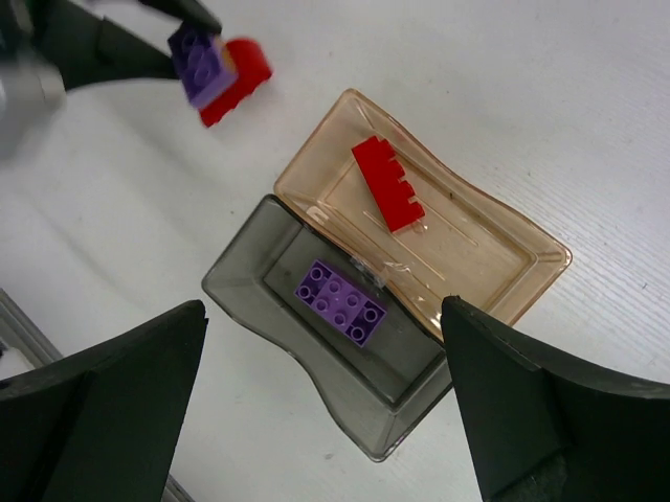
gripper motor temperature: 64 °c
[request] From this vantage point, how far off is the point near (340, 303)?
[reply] Close to 28.9 centimetres.
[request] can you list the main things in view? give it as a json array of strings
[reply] ["amber see-through tray", "smoky grey see-through tray", "red toy bricks", "purple toy bricks", "black gripper fingers", "pale tabletop"]
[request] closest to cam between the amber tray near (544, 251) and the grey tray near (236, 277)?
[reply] Closer: the amber tray
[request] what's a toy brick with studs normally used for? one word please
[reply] building
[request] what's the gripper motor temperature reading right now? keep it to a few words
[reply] 64 °c
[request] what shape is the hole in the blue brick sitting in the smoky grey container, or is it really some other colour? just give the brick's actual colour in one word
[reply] purple
